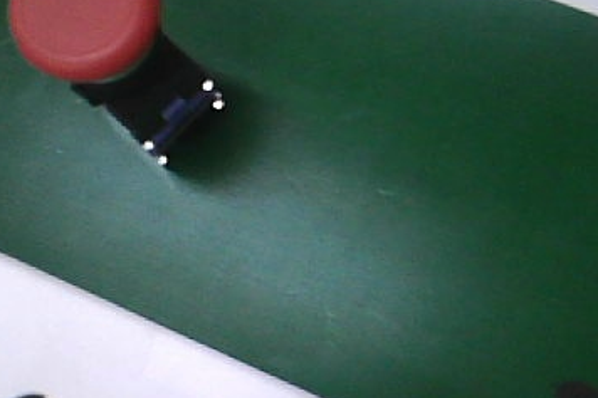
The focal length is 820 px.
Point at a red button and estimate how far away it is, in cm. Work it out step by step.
Position in the image: (86, 4)
Edges: (9, 8), (160, 8)
Span in the image = 160 − 9 = 151 px
Real span ≈ 3.4 cm
Distance from the camera = focal length × real span / span in the image = 820 × 3.4 / 151 = 18.5 cm
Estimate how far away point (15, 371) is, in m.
0.337
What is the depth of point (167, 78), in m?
0.235
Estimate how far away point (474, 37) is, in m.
0.271
